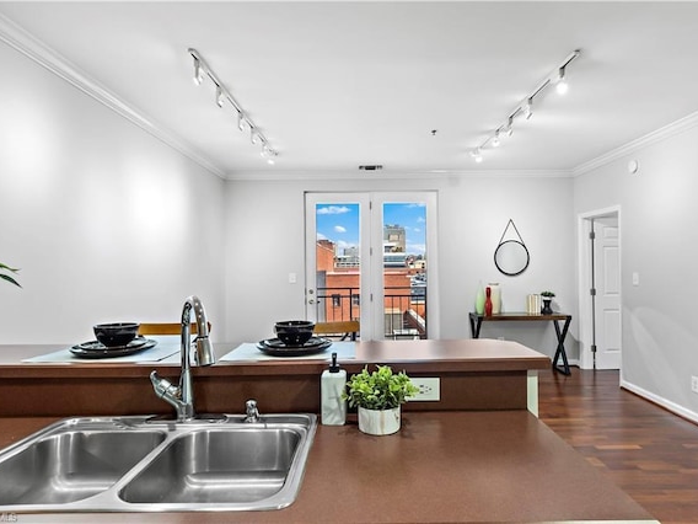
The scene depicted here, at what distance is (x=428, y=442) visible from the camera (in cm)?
110

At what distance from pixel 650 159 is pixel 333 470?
4.46m

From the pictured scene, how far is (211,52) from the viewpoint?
241 cm

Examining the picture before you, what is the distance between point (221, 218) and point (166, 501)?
464 centimetres

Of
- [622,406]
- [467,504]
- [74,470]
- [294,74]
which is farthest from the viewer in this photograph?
[622,406]

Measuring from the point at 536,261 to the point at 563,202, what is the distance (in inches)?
32.9

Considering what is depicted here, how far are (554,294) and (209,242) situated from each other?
4.24 m

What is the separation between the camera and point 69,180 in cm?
260

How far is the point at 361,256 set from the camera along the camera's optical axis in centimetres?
560

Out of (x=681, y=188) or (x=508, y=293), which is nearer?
(x=681, y=188)

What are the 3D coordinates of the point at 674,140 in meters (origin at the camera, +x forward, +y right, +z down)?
(3.77, 2.82, -1.05)

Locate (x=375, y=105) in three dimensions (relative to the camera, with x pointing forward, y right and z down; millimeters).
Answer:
(3214, 194, -1142)

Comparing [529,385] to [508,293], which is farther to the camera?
[508,293]

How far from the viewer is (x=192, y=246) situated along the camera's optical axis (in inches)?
177

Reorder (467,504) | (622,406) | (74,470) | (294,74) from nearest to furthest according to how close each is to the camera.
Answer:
1. (467,504)
2. (74,470)
3. (294,74)
4. (622,406)

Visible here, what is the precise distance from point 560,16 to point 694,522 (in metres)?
2.56

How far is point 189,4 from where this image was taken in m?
1.98

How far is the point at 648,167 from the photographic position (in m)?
4.10

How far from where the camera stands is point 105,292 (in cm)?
295

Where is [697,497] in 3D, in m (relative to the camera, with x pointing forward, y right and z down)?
(2.40, 1.93, 1.30)

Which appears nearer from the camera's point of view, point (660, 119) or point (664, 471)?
point (664, 471)

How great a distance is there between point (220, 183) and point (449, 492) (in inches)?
202

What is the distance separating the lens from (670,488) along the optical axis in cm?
249
